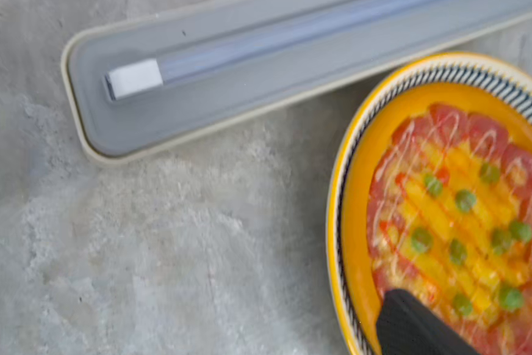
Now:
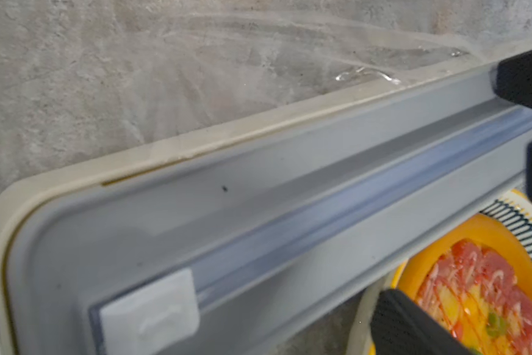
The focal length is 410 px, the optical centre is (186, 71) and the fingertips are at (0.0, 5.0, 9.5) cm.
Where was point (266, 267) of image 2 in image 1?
[214, 66]
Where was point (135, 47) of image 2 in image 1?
out of view
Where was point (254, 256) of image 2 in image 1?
[205, 60]
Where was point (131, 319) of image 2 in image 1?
[122, 75]
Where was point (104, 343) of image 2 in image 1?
[112, 89]
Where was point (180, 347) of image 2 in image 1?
[169, 104]
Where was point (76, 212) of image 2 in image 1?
[99, 40]
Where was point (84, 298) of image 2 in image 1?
[104, 73]
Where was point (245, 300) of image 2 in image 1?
[205, 87]
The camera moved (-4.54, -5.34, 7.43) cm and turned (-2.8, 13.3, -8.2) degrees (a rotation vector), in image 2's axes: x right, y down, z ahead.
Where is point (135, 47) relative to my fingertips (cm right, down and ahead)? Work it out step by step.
Match in image 1: out of view, so can't triangulate
Estimated depth: about 16.1 cm
Right of the camera = (x - centre x) * depth / focal length = (135 - 186) * 16.1 / 410 = -2.0 cm
Down from the camera = (y - centre y) * depth / focal length = (47 - 71) * 16.1 / 410 = -0.9 cm
Offset = (right, down, depth) - fingertips = (-2.0, -0.9, 16.1) - (0.0, 5.0, 9.5) = (-2.0, -5.9, 6.6) cm
Is that point where the fingertips would close? no
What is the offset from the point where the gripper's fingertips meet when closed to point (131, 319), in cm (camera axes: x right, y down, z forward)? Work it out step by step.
Match in image 1: (122, 75)
Lens distortion: small
With the camera's turn undone = (122, 75) rotated by (2.8, -13.3, 8.2) degrees = (21, 38)
Parallax in y = 38 - 319 = -281 px
Pixels from centre = 38 - 71 = -33 px
Depth = (focal length * move down - pixels from centre * move ahead) / parallax = (410 * (-5.34) - (-33) * 7.43) / (-281) = (-2189.4 - (-245.19)) / (-281) = -1944.21 / (-281) = 6.9 cm
Right of the camera: about -0.9 cm
Down from the camera: about 3.9 cm
Offset = (right, down, depth) - fingertips = (-0.9, 3.9, 6.9) - (0.0, 5.0, 9.5) = (-0.9, -1.1, -2.6) cm
Is that point where the fingertips would close? no
